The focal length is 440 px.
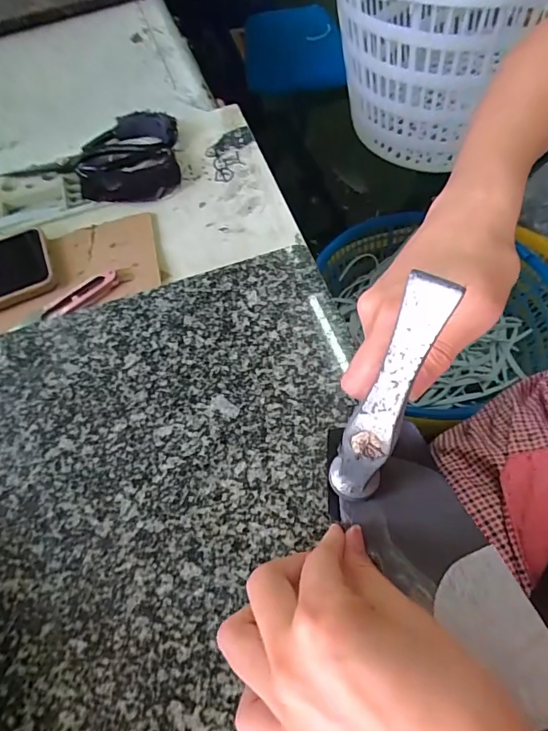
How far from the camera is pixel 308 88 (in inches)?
42.59

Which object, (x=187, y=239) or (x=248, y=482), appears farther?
(x=187, y=239)

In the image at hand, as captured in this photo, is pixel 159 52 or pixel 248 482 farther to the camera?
pixel 159 52

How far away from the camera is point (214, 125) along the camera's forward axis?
49.0 centimetres

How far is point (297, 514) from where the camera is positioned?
26.7cm

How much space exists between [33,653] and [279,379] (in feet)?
0.703

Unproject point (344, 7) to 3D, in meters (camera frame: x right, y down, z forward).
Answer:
(0.110, -0.555, 0.680)

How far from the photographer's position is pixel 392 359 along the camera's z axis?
19.3 centimetres

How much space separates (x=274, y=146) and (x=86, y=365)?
1293mm

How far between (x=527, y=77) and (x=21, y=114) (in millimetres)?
630

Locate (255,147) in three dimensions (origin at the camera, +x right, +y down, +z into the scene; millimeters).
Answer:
(-19, -232, 467)

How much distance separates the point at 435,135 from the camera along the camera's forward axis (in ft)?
2.710

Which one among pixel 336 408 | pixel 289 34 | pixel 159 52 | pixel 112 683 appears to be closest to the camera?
pixel 112 683

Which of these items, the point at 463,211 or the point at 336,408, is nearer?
the point at 463,211

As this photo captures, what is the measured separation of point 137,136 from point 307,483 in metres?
0.421

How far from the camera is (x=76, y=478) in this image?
29.0 cm

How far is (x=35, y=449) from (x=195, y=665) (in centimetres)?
17.4

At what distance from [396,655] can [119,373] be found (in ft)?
0.822

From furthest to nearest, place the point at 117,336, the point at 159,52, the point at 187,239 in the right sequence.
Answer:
the point at 159,52 → the point at 187,239 → the point at 117,336

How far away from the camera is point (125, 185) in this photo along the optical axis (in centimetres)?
43.3

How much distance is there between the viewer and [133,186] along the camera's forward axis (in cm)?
43.5

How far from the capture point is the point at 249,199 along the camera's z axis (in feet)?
1.410

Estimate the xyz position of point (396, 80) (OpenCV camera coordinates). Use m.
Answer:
(0.188, -0.436, 0.672)
